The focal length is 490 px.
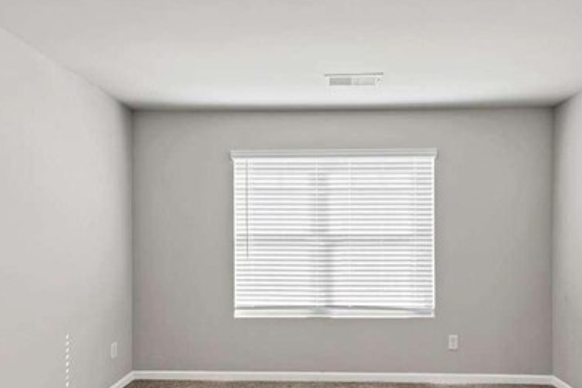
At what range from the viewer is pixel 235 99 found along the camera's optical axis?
4080 millimetres

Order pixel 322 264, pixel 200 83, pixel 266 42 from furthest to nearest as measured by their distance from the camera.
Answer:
pixel 322 264 > pixel 200 83 > pixel 266 42

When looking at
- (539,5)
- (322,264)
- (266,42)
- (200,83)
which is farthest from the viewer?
(322,264)

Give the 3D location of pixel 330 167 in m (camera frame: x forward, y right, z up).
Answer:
(4.38, 0.35, 0.23)

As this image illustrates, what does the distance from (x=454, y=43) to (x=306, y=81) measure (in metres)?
1.11

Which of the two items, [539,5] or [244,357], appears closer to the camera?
[539,5]

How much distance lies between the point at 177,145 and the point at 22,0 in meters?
2.17

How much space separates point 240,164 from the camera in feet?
14.6

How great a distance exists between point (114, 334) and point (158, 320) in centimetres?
45

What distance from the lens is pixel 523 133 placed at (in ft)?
14.0

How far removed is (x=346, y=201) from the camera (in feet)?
14.3

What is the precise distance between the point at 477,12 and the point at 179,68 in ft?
6.12

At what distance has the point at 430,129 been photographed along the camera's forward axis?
4340mm

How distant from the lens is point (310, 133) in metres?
4.42

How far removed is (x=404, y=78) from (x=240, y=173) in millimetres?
1704

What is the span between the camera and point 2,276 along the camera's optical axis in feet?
8.76

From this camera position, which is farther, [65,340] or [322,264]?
[322,264]

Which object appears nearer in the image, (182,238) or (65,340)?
(65,340)

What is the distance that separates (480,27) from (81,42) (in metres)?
2.19

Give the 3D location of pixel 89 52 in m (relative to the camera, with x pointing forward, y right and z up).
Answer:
(3.06, -1.20, 0.84)

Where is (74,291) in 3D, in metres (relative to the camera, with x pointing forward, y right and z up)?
(3.42, -1.48, -0.67)

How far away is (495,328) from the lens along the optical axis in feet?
13.8

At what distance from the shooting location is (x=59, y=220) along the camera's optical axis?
3.27 metres
